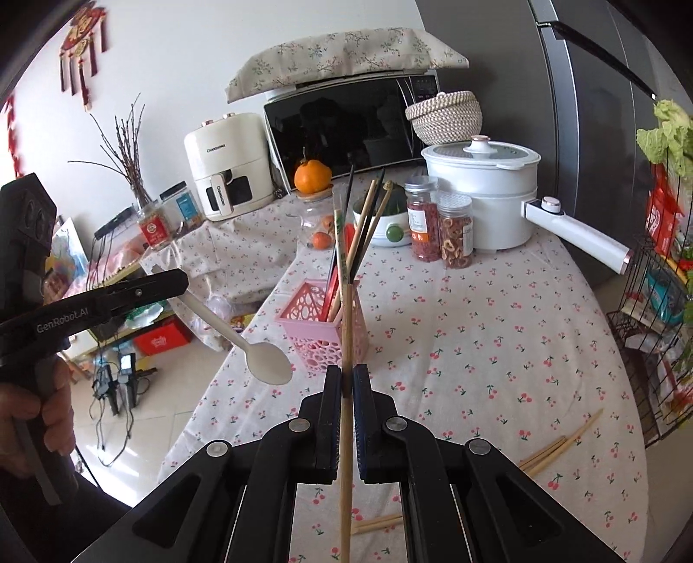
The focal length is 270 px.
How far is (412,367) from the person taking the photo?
0.315 m

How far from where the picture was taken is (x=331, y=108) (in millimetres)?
512

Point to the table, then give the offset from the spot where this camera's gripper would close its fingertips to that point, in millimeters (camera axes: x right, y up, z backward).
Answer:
(498, 347), offset (191, -17, -172)

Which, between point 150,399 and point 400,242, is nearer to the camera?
point 400,242

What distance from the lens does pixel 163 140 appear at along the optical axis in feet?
2.158

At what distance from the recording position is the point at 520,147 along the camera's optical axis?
0.392 m

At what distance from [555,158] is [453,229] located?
40.0cm

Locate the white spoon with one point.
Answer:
[243,342]

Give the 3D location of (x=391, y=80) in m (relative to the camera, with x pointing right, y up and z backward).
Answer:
(0.106, 0.553, -0.479)

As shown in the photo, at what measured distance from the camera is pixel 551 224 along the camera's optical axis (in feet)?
1.051

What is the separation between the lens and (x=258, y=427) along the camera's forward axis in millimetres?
292

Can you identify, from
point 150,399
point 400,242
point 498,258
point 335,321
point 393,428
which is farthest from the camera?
point 150,399

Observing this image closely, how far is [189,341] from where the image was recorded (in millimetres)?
972

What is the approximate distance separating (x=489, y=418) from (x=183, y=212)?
33.88 inches

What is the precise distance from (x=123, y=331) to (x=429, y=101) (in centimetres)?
125.3

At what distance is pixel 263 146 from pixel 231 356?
58.9cm

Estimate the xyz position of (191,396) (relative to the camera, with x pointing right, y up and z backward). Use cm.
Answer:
(-54.1, -31.4, -76.4)

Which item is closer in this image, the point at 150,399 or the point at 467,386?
the point at 467,386

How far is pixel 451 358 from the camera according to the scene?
12.18 inches
